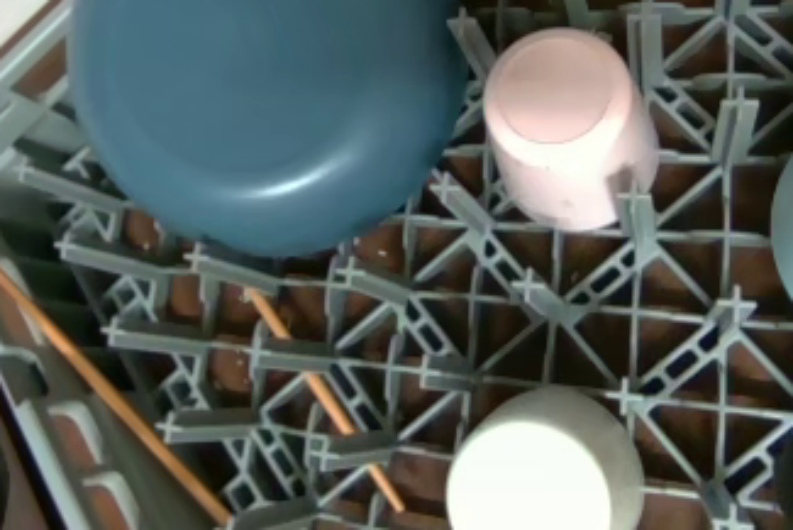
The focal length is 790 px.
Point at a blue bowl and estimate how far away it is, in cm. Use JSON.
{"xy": [267, 64], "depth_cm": 35.2}
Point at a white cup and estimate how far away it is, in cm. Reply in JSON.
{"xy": [547, 470], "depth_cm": 27.3}
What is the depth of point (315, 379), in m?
0.398
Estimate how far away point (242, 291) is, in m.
0.447
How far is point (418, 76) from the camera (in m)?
0.352
